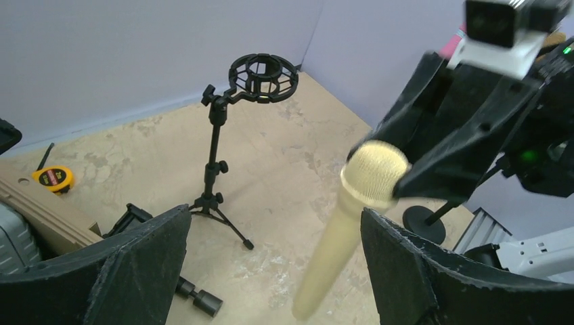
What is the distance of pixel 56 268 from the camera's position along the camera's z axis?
7.0cm

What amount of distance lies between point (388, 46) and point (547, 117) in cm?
62.4

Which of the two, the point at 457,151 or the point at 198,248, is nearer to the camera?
the point at 457,151

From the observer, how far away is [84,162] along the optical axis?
57.8 cm

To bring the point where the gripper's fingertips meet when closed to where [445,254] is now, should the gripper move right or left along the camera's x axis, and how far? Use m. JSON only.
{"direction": "right", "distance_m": 0.054}

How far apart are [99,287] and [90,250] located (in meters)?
0.018

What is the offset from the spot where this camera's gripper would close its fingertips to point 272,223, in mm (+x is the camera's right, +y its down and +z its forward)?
(-32, 97, 459)

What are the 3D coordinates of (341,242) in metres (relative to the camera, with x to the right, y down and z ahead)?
(0.043, 0.067, 0.252)

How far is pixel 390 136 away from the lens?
0.808 feet

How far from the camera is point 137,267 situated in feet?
0.304

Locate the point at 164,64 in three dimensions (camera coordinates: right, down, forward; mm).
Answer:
(-296, -234, 674)

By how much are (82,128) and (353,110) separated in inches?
29.78

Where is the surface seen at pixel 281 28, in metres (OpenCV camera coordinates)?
(-0.031, -0.404, 0.856)

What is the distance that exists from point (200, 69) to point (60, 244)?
0.524 m

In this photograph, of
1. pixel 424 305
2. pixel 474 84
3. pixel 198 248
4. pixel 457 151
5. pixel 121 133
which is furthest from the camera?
pixel 121 133

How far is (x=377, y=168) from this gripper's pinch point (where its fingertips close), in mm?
94

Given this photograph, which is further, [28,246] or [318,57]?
[318,57]

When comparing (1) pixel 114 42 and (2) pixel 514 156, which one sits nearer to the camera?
(2) pixel 514 156

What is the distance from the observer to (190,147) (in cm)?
67.6

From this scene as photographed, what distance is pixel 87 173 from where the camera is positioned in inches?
22.21

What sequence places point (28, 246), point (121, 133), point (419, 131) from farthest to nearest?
1. point (121, 133)
2. point (28, 246)
3. point (419, 131)

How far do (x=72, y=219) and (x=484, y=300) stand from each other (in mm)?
411

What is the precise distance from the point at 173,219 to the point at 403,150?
0.699 feet

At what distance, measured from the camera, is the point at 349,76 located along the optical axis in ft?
3.087

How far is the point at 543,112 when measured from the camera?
25.8 centimetres

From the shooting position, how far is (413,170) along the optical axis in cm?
20.8

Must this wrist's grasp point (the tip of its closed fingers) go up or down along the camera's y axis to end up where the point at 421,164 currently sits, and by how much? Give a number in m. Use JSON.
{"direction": "up", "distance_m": 0.025}
